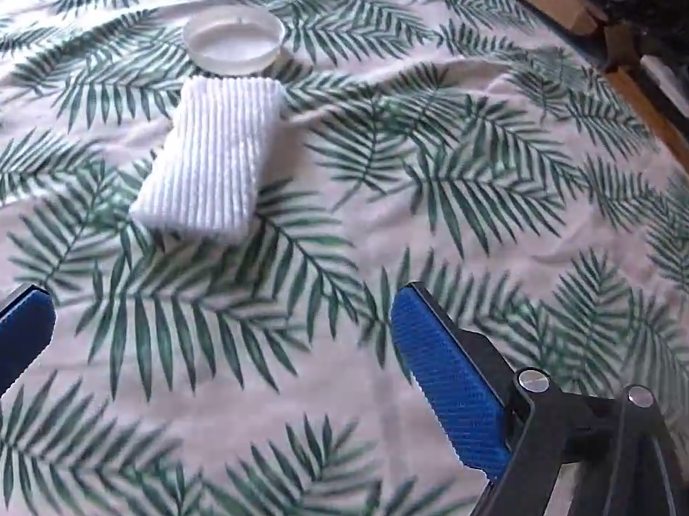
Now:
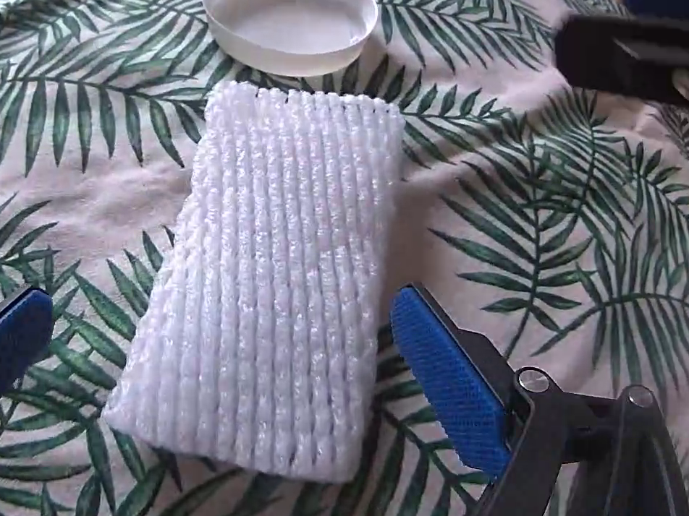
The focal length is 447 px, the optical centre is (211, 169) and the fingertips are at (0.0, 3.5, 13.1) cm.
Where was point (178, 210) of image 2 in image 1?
[166, 136]
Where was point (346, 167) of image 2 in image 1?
[248, 109]
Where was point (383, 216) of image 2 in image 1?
[266, 130]
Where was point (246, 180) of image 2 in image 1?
[198, 119]
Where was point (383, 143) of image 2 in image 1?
[269, 98]
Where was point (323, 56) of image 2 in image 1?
[250, 61]
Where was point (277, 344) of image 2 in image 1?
[208, 183]
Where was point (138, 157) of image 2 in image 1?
[148, 117]
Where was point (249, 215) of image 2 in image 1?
[198, 134]
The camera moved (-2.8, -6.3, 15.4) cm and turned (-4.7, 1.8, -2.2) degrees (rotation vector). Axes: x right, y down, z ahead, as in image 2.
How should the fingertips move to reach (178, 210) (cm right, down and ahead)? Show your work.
Same point in image 1: (166, 136)
Lens distortion: small
Corrected for the turn = (166, 136) rotated by (4.7, -1.8, 2.2) degrees = (153, 97)
Disparity in y = 97 − 210 = -113 px
Pixels from centre = 97 − 169 = -72 px
Depth = (focal length × move down − pixels from centre × move ahead) ÷ disparity = (447 × (-6.3) − (-72) × 15.4) ÷ (-113) = (-2816.1 − (-1108.8)) ÷ (-113) = -1707.3 ÷ (-113) = 15.1 cm
Right of the camera = (x − centre x) × depth ÷ focal length = (178 − 211) × 15.1 ÷ 447 = -1.1 cm
Down from the camera = (y − centre y) × depth ÷ focal length = (210 − 169) × 15.1 ÷ 447 = 1.4 cm
From the fingertips = (right, down, depth) − fingertips = (-1.1, 1.4, 15.1) − (0.0, 3.5, 13.1) = (-1.1, -2.1, 2.0) cm
Between the fingers? no
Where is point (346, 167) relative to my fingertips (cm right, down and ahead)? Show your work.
Same point in image 1: (248, 109)
Lens distortion: small
Corrected for the turn = (248, 109) rotated by (4.7, -1.8, 2.2) degrees = (237, 73)
Disparity in x = 237 − 346 = -109 px
Pixels from centre = 237 − 211 = 26 px
Depth = (focal length × move right − pixels from centre × move ahead) ÷ disparity = (447 × (-2.8) − 26 × 15.4) ÷ (-109) = (-1251.6 − 400.4) ÷ (-109) = -1652 ÷ (-109) = 15.2 cm
Right of the camera = (x − centre x) × depth ÷ focal length = (346 − 211) × 15.2 ÷ 447 = 4.6 cm
Down from the camera = (y − centre y) × depth ÷ focal length = (167 − 169) × 15.2 ÷ 447 = -0.1 cm
From the fingertips = (right, down, depth) − fingertips = (4.6, -0.1, 15.2) − (0.0, 3.5, 13.1) = (4.6, -3.6, 2.1) cm
Between the fingers? no
